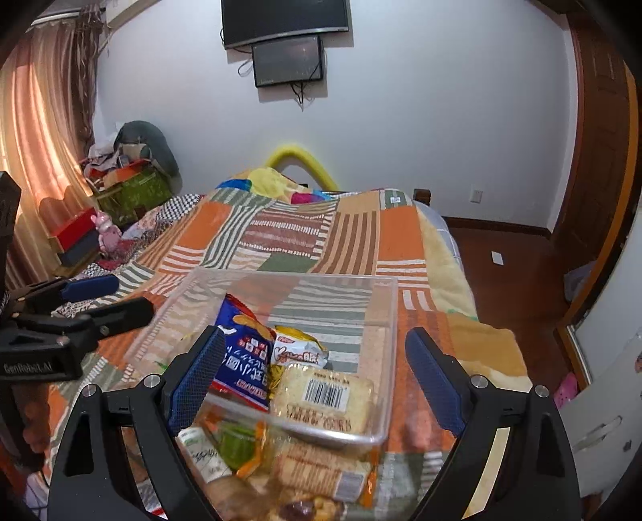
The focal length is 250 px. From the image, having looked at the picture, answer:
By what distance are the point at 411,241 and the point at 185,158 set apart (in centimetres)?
163.9

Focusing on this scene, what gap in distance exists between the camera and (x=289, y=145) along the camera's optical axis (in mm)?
1373

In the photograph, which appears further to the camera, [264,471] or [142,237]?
[142,237]

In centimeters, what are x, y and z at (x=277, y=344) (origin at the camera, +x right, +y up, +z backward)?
(-3.5, -7.5, -22.9)

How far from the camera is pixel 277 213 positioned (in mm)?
635

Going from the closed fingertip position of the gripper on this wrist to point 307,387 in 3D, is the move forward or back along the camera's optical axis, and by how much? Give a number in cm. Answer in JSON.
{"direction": "forward", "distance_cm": 4.3}

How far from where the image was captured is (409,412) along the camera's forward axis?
0.176m

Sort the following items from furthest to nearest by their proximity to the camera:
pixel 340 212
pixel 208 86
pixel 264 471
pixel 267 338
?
pixel 208 86, pixel 340 212, pixel 267 338, pixel 264 471

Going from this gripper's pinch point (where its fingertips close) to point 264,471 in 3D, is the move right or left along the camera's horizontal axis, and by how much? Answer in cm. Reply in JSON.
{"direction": "left", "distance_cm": 3.5}

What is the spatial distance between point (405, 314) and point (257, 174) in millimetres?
710

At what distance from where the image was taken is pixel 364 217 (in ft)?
1.972

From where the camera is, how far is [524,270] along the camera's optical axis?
1.121 meters

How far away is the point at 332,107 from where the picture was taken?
1.199 meters

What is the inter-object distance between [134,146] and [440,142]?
199.7 cm

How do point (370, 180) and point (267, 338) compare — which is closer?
point (267, 338)

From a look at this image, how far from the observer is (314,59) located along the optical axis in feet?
3.180

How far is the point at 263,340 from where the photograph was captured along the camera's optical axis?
0.221 metres

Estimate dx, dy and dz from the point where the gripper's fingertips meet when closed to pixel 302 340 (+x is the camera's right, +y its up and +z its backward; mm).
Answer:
(-12, -33, -99)

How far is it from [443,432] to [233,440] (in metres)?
0.170

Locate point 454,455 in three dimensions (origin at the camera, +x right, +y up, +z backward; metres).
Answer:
(0.036, -0.048, -0.042)

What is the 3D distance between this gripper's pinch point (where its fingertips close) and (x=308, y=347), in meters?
0.101

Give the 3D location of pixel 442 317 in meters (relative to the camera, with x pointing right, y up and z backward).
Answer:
(0.151, -0.060, -0.260)

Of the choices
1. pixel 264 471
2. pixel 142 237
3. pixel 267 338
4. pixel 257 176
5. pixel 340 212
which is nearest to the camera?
pixel 264 471

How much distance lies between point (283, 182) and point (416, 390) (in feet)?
2.518

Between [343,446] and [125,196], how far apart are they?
5.587ft

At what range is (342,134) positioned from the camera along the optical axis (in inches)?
51.01

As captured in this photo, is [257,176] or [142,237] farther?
[142,237]
